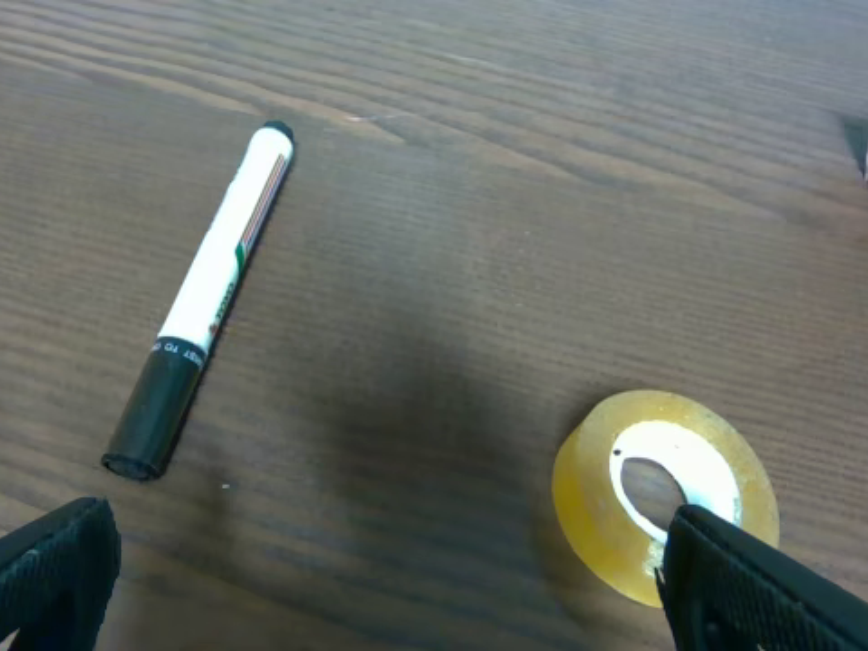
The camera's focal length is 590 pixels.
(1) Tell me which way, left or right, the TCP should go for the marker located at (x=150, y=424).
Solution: Hmm, left.
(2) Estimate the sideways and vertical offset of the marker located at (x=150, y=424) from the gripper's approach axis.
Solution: It's 6.3 cm left and 2.2 cm down in the gripper's frame.
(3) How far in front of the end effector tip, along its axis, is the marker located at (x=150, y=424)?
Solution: Approx. 6.1 cm.
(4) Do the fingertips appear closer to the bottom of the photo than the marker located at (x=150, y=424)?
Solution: Yes.
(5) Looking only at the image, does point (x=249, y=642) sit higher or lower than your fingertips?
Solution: In the image, point (x=249, y=642) appears lower than the fingertips.
